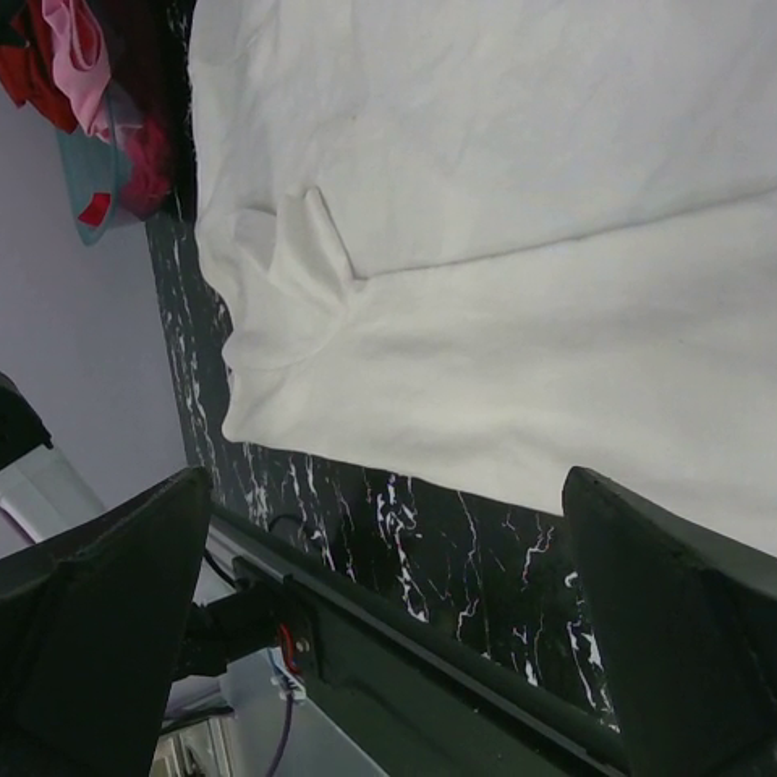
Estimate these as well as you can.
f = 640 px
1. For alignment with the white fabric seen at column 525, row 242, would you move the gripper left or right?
Right for the white fabric seen at column 525, row 242.
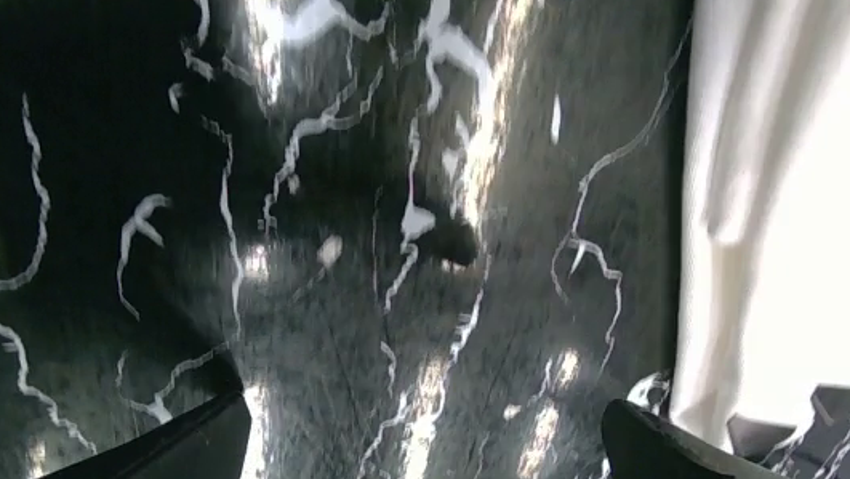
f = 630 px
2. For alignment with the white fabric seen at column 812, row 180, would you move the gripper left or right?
Right for the white fabric seen at column 812, row 180.
